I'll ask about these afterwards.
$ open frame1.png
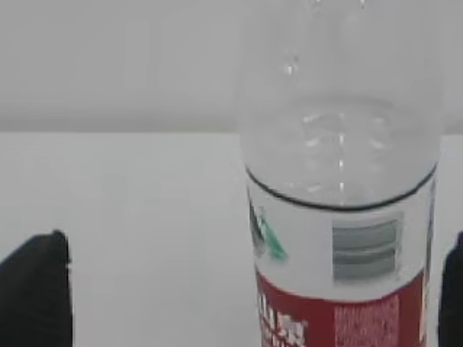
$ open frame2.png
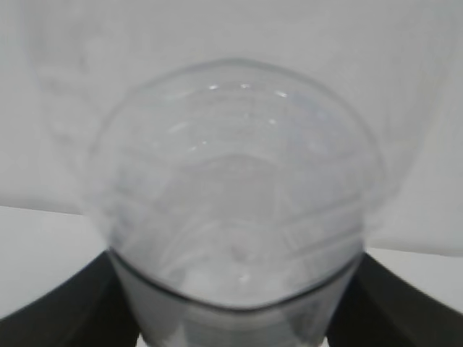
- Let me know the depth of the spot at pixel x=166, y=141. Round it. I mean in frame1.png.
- roughly 19 inches
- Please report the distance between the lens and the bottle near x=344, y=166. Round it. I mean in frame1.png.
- roughly 8 inches
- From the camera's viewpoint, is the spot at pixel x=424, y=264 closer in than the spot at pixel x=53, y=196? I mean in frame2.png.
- yes
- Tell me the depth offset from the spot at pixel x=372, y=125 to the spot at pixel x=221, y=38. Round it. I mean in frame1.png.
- roughly 10 inches
